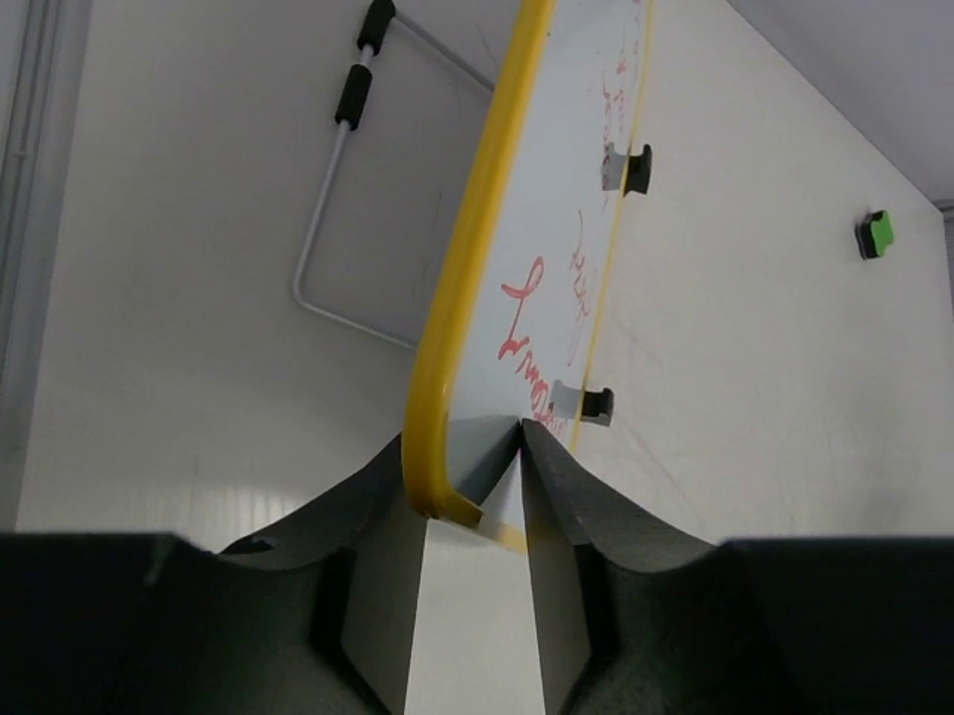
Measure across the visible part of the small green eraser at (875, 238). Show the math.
Physical span ≈ 5.1 cm
Edges: (869, 213), (880, 256)
Apparent span = √((880 - 869)² + (256 - 213)²) = 44 px
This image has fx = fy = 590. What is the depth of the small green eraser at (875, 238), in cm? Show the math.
Depth = focal length · physical span / apparent span = 590 · 5.1 / 44 = 68.4 cm
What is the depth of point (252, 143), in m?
0.23
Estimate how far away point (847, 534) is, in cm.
53.5
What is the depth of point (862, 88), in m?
0.65
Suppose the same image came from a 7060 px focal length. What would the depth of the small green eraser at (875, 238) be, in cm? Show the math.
Depth = focal length · physical span / apparent span = 7060 · 5.1 / 44 = 818.3 cm
